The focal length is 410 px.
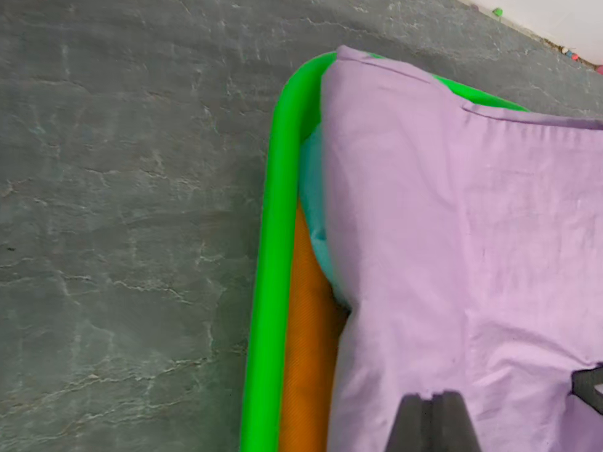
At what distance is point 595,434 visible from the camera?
24.7 centimetres

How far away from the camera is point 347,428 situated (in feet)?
0.700

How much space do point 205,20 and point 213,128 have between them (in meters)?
0.086

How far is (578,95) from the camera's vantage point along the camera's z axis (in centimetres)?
50.3

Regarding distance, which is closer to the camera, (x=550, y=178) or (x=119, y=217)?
(x=550, y=178)

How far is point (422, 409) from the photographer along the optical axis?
8.6 cm

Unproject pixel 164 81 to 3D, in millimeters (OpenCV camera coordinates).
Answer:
(-95, -101, 336)

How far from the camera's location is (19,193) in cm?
30.0

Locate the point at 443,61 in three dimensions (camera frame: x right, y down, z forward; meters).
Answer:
(0.156, -0.172, 0.428)

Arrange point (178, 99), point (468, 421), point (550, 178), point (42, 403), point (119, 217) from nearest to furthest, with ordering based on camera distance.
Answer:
point (468, 421) → point (550, 178) → point (42, 403) → point (119, 217) → point (178, 99)

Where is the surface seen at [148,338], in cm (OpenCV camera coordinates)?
(-8.8, 6.3, 30.4)

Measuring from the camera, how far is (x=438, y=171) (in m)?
0.248

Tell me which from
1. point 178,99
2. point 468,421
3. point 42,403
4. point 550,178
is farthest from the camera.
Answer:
point 178,99

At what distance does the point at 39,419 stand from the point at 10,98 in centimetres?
17.6

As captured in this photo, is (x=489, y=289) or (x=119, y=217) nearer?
(x=489, y=289)

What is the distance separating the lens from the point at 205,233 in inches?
12.78

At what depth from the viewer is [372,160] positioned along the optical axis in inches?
9.00

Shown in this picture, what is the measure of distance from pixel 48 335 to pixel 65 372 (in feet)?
0.072

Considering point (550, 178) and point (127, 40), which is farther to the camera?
point (127, 40)

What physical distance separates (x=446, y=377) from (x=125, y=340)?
0.195 m

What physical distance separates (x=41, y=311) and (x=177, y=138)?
0.404 ft

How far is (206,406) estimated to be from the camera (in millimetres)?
306
